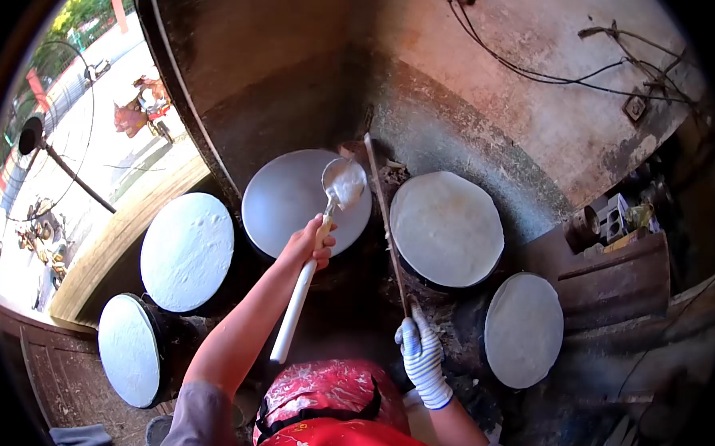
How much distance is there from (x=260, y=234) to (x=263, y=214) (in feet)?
0.190

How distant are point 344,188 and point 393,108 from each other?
0.644 metres

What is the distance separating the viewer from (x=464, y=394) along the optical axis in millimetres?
645

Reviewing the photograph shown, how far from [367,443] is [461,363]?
0.668 m

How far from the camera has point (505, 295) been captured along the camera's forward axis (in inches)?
23.75

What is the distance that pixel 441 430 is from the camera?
27.4 centimetres

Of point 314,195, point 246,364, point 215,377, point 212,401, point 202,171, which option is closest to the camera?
point 212,401

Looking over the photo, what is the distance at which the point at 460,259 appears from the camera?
629 millimetres

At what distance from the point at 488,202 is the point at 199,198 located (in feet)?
3.090

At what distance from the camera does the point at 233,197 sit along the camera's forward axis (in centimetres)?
121.4

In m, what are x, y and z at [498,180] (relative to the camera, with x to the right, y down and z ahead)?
(0.515, -0.160, 0.785)

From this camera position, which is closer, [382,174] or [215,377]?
[215,377]

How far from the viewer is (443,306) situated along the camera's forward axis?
99.7 centimetres

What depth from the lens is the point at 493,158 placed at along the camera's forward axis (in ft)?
2.456

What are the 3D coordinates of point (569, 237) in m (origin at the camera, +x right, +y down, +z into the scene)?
(2.017, 0.109, 1.686)

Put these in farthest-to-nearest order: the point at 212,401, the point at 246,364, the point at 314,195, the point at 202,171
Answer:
the point at 202,171 > the point at 314,195 > the point at 246,364 > the point at 212,401

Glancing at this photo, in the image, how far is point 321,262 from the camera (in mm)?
387

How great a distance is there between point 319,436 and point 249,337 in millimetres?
165

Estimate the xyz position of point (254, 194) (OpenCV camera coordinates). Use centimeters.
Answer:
(-30.0, -8.6, 67.4)

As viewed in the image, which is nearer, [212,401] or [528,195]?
[212,401]

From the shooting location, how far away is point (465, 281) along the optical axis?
60.4cm

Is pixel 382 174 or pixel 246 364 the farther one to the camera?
pixel 382 174

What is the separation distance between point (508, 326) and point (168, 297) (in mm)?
990
